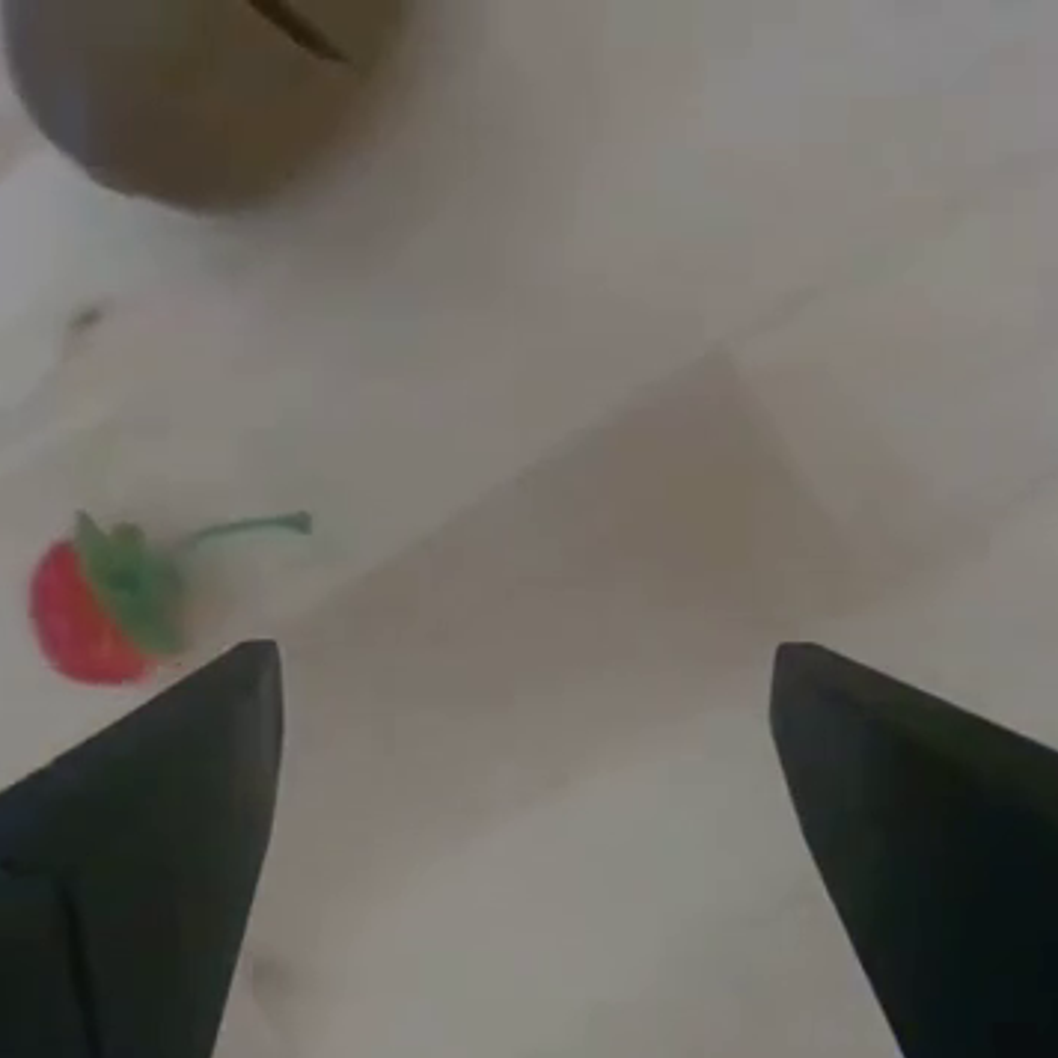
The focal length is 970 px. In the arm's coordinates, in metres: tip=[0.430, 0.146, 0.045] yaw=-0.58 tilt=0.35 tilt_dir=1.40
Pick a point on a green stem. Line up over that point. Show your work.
Green stem: pixel (90, 604)
Going straight down, the gripper lands at: (523, 627)
Offset right in the picture: about -0.070 m
Offset up in the picture: about 0.003 m
Picture right, in the arm's axes = (cos(yaw), sin(yaw)) = (cos(-0.58), sin(-0.58)) = (0.836, -0.548)
Picture up, in the arm's axes = (-sin(yaw), cos(yaw)) = (0.548, 0.836)
Move = offset right * picture right + offset up * picture up = -0.070 * (0.836, -0.548) + 0.003 * (0.548, 0.836) = (-0.057, 0.041) m
Goal = tip + move = (0.430, 0.146) + (-0.057, 0.041) = (0.373, 0.187) m
Distance to move = sqrt((-0.057)^2 + 0.041^2) = 0.070 m
Lined up to begin with (within 0.02 m)? 0.070 >= 0.02, so no
